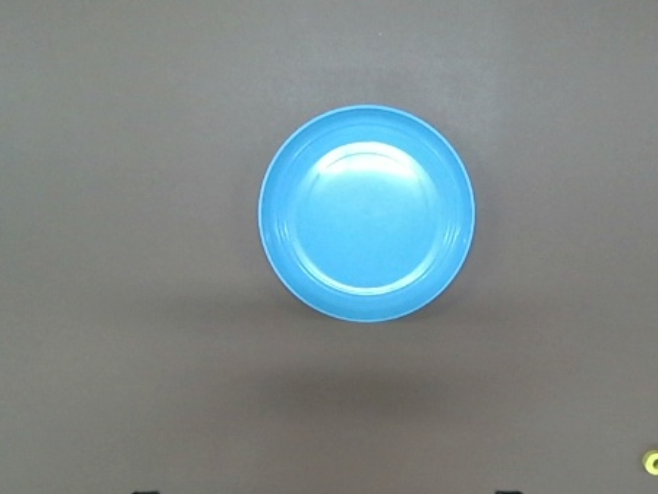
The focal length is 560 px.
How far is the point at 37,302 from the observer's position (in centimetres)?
57.0

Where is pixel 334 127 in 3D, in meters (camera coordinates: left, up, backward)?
(-0.006, 0.108, -0.522)

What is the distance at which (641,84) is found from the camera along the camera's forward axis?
1.677 feet

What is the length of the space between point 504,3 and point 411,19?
0.277 ft

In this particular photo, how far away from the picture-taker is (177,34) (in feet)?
1.750

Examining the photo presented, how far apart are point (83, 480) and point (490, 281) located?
1.537 ft

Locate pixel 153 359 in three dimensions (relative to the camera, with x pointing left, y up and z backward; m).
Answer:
(0.176, -0.114, -0.568)

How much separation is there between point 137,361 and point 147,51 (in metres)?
0.295

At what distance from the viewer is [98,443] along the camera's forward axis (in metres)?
0.582

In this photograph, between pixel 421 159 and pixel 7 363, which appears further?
pixel 7 363

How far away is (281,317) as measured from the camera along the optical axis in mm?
556

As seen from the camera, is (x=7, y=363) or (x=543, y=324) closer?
(x=543, y=324)

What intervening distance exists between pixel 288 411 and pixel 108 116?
331 mm

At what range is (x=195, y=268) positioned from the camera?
0.556m

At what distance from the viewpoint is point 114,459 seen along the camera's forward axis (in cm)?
58.3

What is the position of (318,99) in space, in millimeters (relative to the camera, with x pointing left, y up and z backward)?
(8, 135, -532)

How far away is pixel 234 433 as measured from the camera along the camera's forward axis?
22.49 inches

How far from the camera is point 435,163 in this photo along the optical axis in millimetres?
520

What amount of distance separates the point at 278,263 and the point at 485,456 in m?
0.291

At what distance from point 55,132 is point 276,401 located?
1.087 ft
